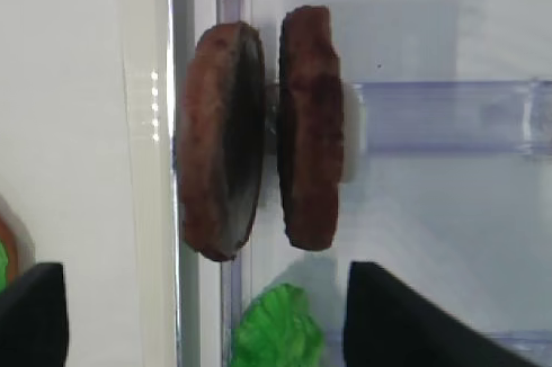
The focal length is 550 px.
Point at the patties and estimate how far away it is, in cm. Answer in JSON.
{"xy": [311, 124], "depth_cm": 16.7}
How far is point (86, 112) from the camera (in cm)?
26.5
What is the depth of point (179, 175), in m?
0.18
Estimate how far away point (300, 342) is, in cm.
22.3
